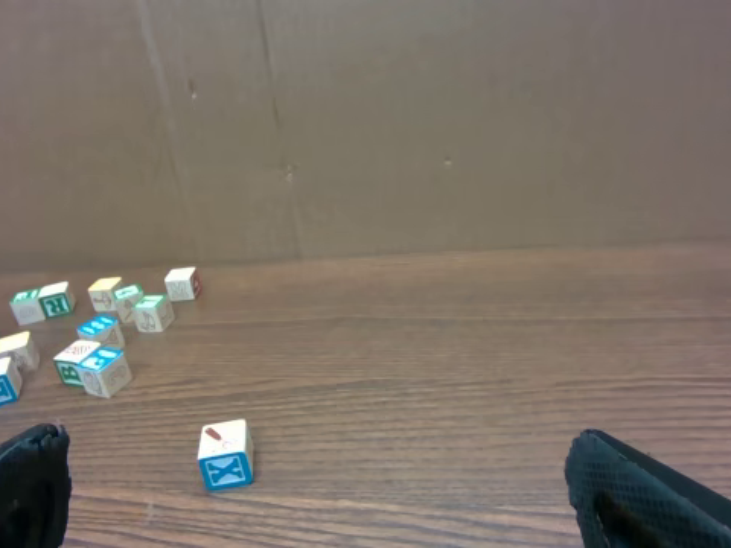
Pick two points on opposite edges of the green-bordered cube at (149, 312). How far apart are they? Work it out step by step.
Physical size ≈ 3.9 cm
Edge pixels: (134, 312), (172, 312)
Size in pixels = 172 − 134 = 38 px
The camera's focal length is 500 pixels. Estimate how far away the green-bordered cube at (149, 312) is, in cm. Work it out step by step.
Distance = focal length × physical size ÷ size in pixels = 500 × 3.9 ÷ 38 = 51.3 cm
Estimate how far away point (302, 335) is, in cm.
48.5
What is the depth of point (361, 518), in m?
0.29
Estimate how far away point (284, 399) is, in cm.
39.9
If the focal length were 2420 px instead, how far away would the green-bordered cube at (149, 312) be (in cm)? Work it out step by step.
Distance = focal length × physical size ÷ size in pixels = 2420 × 3.9 ÷ 38 = 248.4 cm
